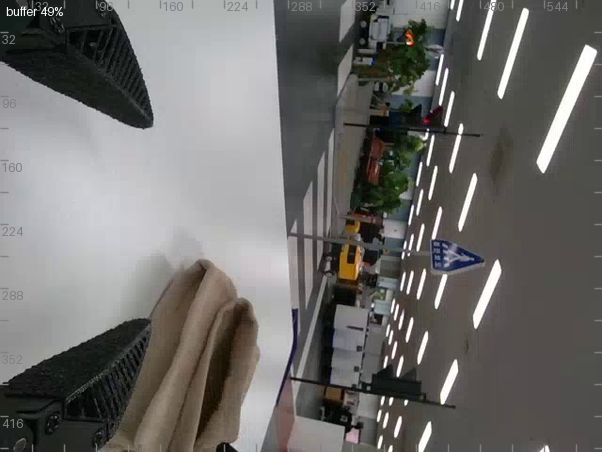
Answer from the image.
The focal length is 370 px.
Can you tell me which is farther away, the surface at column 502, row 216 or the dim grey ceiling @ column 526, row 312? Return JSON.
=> {"estimate": "surface at column 502, row 216"}
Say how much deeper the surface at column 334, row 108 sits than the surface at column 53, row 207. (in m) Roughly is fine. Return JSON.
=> {"estimate_m": 6.4}
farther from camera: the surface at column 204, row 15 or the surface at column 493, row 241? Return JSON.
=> {"estimate": "surface at column 493, row 241"}
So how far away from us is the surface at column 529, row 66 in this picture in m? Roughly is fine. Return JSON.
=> {"estimate_m": 4.8}
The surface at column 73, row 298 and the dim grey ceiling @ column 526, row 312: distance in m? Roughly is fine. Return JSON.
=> {"estimate_m": 4.7}
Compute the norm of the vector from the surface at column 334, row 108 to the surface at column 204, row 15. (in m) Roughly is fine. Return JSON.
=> {"estimate_m": 6.5}
